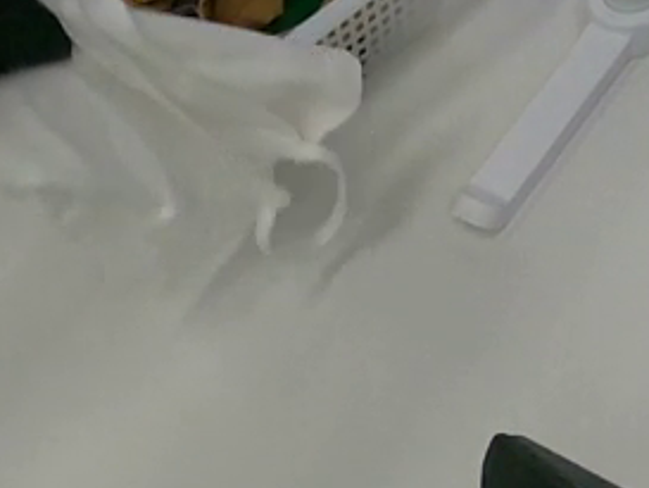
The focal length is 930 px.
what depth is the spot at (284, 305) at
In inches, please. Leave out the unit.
23.2

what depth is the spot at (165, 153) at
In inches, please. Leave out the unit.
17.1

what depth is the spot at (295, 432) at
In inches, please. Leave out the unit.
21.2

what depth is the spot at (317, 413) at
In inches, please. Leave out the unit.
21.3

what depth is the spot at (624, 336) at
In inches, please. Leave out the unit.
20.5

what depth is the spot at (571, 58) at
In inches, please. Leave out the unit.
24.0

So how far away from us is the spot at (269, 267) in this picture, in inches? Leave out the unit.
23.9

